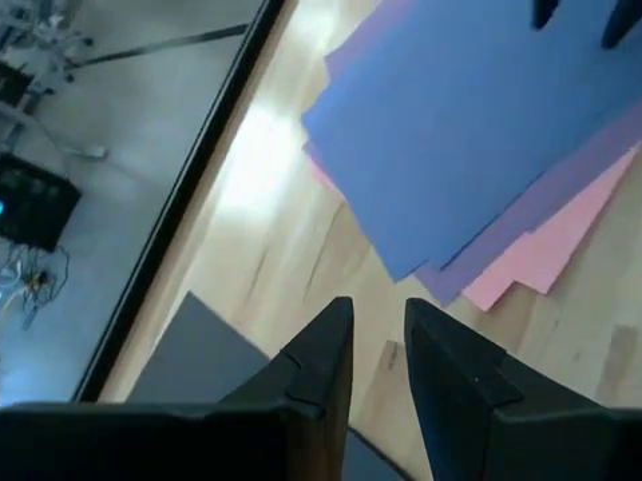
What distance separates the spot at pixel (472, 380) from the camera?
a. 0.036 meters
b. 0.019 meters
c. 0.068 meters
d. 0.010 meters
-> c
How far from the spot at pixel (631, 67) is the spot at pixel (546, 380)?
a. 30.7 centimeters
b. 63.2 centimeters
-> a
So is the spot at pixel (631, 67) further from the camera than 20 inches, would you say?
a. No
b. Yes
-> a
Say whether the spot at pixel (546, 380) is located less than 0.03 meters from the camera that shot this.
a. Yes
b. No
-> b
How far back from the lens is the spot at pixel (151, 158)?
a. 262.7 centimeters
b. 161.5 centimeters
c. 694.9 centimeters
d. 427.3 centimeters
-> a
